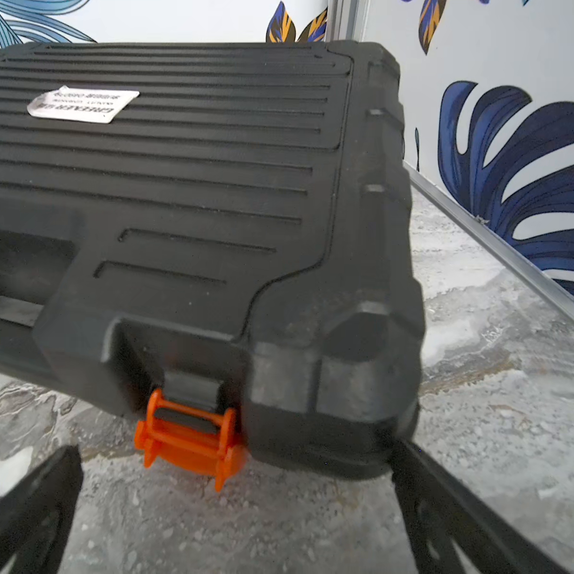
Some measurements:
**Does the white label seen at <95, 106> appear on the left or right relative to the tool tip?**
Left

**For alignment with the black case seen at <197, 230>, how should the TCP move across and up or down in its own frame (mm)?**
Left by 17 millimetres, up by 49 millimetres

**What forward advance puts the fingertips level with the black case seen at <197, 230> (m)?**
0.055 metres

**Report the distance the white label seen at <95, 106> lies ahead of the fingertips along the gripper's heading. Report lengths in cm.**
16.9 centimetres

